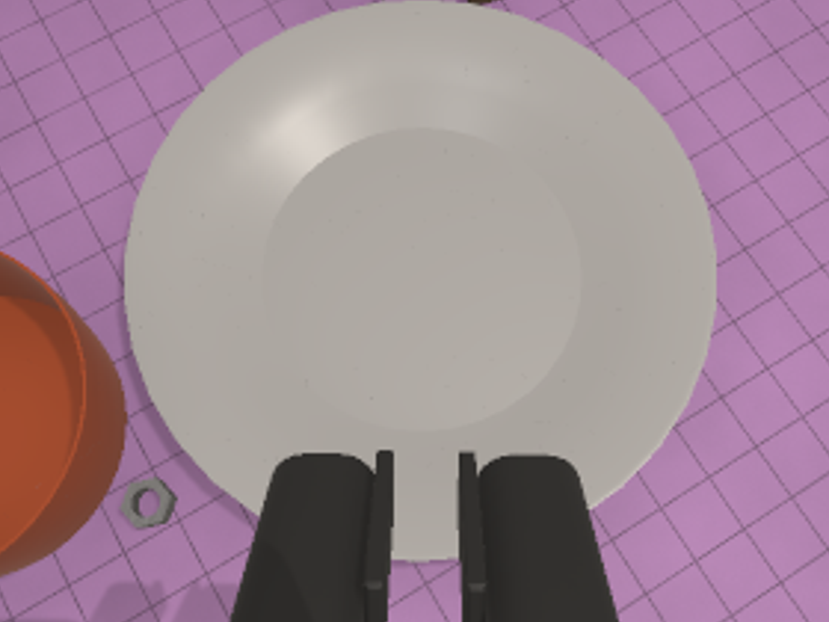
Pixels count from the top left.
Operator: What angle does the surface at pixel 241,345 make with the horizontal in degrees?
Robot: approximately 21 deg
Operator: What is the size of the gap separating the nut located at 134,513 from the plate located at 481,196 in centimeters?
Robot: approximately 2.2 cm
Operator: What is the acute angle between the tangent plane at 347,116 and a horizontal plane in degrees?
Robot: approximately 20 deg
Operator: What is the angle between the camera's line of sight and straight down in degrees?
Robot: approximately 17 deg
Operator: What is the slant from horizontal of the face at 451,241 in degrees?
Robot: approximately 0 deg
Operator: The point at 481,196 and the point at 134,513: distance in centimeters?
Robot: approximately 17.7 cm
